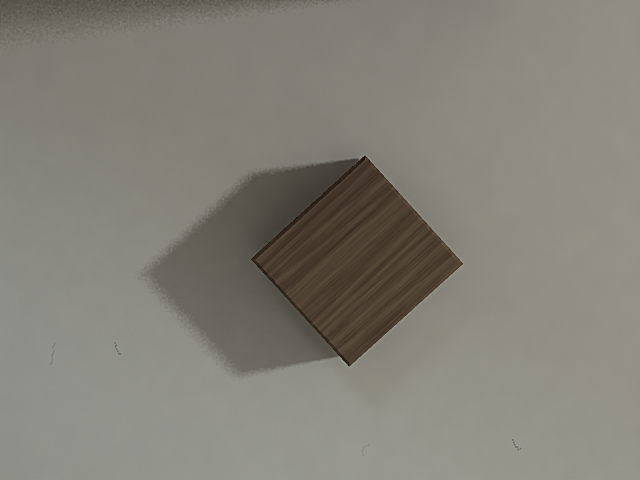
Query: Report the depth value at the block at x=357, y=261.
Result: Its depth is about 31.2 cm.
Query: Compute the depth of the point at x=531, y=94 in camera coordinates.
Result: About 33.3 cm.
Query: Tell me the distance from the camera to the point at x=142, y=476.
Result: Close to 33.8 cm.
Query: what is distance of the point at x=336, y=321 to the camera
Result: I'd say 31.2 cm.
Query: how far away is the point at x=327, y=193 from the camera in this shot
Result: The point at x=327, y=193 sits about 31.1 cm away.
